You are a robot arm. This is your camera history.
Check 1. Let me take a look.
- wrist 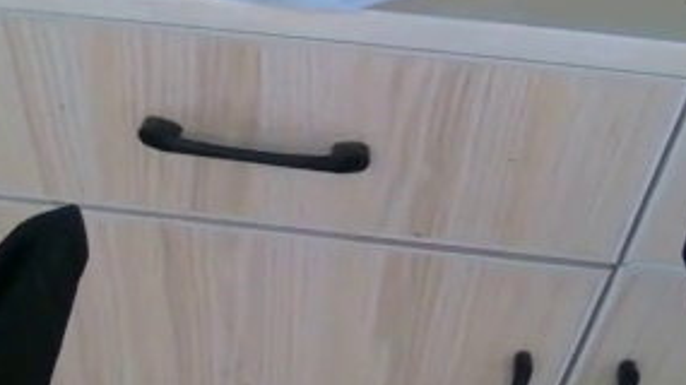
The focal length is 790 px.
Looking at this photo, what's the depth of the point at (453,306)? Roughly 53.3 cm
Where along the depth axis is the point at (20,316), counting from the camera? Roughly 10.2 cm
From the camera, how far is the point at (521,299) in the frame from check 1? Roughly 52.2 cm
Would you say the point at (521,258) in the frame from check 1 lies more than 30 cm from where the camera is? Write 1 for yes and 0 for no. 1
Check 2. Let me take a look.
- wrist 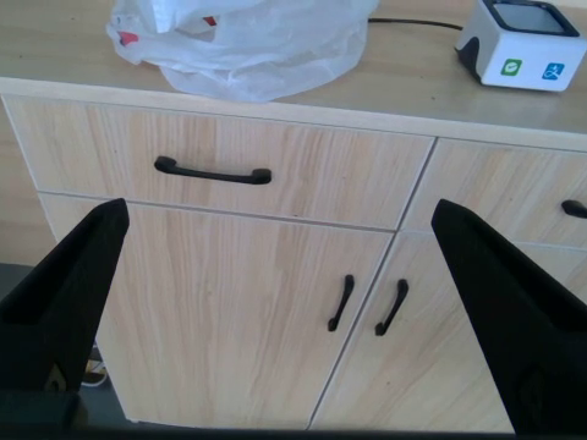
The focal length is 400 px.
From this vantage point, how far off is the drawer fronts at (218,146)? Roughly 43.4 cm
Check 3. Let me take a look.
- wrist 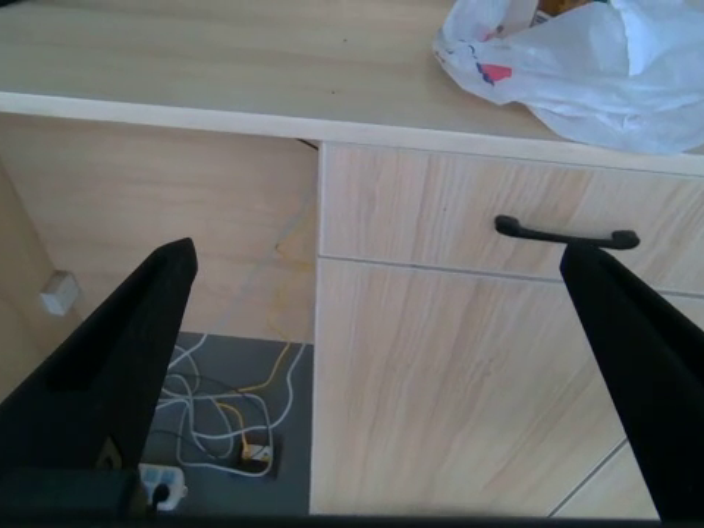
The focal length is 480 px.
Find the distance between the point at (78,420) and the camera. Roughly 7.6 cm
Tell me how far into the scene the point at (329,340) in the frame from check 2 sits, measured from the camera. Roughly 68.8 cm
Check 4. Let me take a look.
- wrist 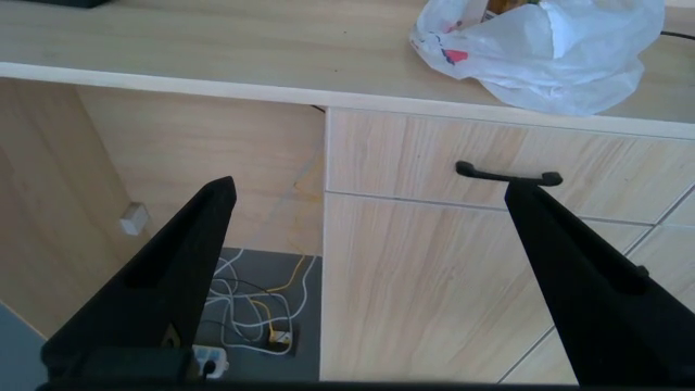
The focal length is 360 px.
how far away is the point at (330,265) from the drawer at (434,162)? Roughly 26.6 cm
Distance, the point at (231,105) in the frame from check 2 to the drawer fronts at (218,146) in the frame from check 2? Roughly 5.3 cm
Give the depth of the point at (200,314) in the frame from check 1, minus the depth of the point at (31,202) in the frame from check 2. -56.1 cm
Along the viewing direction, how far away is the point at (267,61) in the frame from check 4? Roughly 44.1 cm
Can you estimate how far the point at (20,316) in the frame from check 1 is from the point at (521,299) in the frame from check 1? Roughly 45.3 cm
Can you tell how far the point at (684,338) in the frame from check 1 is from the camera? Roughly 53.3 cm
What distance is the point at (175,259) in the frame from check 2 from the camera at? Roughly 56.1 cm
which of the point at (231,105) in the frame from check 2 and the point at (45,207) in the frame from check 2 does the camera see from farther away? The point at (45,207) in the frame from check 2
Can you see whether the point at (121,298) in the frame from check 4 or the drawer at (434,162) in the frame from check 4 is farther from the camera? The drawer at (434,162) in the frame from check 4
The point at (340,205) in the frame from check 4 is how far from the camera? Roughly 51.3 cm
